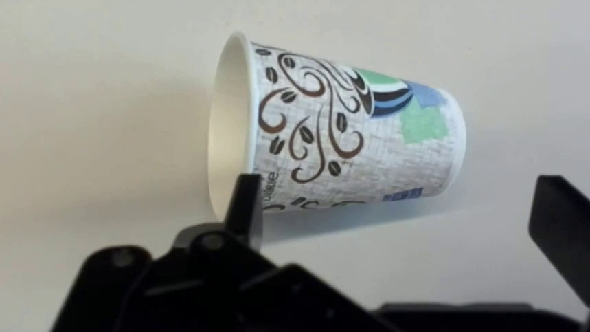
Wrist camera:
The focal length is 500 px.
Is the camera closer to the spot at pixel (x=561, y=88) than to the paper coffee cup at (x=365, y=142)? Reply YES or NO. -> NO
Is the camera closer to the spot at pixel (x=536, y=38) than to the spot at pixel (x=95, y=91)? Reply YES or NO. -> NO
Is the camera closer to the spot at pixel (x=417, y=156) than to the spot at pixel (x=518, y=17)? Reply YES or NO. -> YES
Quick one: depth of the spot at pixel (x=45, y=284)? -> about 27.8 cm
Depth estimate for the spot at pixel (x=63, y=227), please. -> about 27.4 cm
